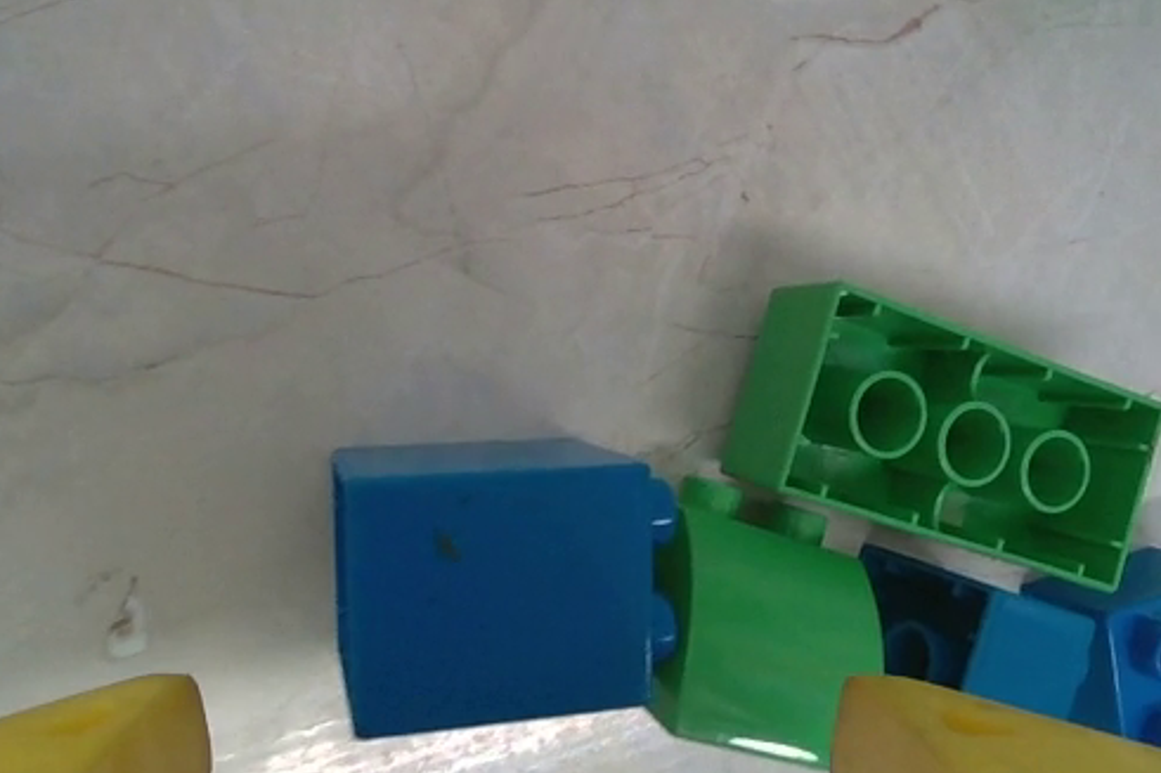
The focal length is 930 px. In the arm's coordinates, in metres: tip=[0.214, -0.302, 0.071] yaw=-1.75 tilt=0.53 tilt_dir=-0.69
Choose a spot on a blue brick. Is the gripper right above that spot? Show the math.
Blue brick: at (497, 599)
Going straight down, the gripper lands at: (474, 668)
Gap right in the image: about 0.003 m
Gap up in the image: about 0.008 m
Image right, in the arm's axes = (cos(yaw), sin(yaw)) = (cos(-1.75), sin(-1.75)) = (-0.178, -0.984)
Image up, in the arm's axes = (-sin(yaw), cos(yaw)) = (0.984, -0.178)
Move = gap right * image right + gap up * image up = 0.003 * (-0.178, -0.984) + 0.008 * (0.984, -0.178) = (0.007, -0.004) m
New position = tip + move = (0.214, -0.302) + (0.007, -0.004) = (0.221, -0.306) m
Distance to move = sqrt(0.007^2 + (-0.004)^2) = 0.008 m
Lined up (within 0.02 m)? 0.008 < 0.02, so yes
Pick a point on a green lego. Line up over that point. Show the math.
Green lego: at (887, 414)
Going straight down, the gripper lands at: (474, 668)
Gap right in the image: about 0.067 m
Gap up in the image: about 0.029 m
Image right, in the arm's axes = (cos(yaw), sin(yaw)) = (cos(-1.75), sin(-1.75)) = (-0.178, -0.984)
Image up, in the arm's axes = (-sin(yaw), cos(yaw)) = (0.984, -0.178)
Move = gap right * image right + gap up * image up = 0.067 * (-0.178, -0.984) + 0.029 * (0.984, -0.178) = (0.017, -0.071) m
New position = tip + move = (0.214, -0.302) + (0.017, -0.071) = (0.231, -0.373) m
Distance to move = sqrt(0.017^2 + (-0.071)^2) = 0.073 m
Lined up already (within 0.02 m)? 0.073 >= 0.02, so no
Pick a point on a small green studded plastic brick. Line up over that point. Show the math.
Small green studded plastic brick: at (776, 615)
Going straight down, the gripper lands at: (474, 668)
Gap right in the image: about 0.044 m
Gap up in the image: about 0.002 m
Image right, in the arm's axes = (cos(yaw), sin(yaw)) = (cos(-1.75), sin(-1.75)) = (-0.178, -0.984)
Image up, in the arm's axes = (-sin(yaw), cos(yaw)) = (0.984, -0.178)
Move = gap right * image right + gap up * image up = 0.044 * (-0.178, -0.984) + 0.002 * (0.984, -0.178) = (-0.006, -0.044) m
New position = tip + move = (0.214, -0.302) + (-0.006, -0.044) = (0.208, -0.346) m
Distance to move = sqrt((-0.006)^2 + (-0.044)^2) = 0.044 m
Lined up already (within 0.02 m)? 0.044 >= 0.02, so no
